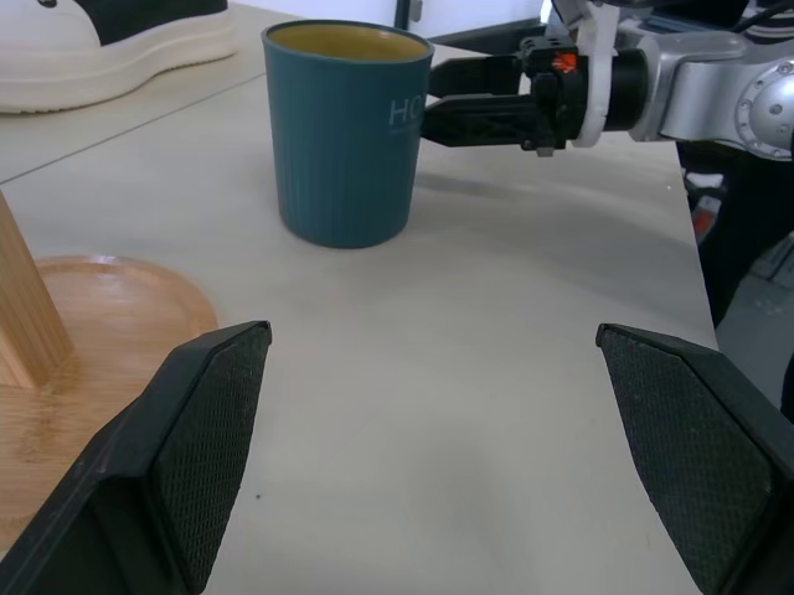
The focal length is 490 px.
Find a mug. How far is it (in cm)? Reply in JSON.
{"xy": [346, 130], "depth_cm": 22.5}
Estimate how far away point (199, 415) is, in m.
0.069
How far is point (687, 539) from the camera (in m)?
0.072
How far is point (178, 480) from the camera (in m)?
0.063
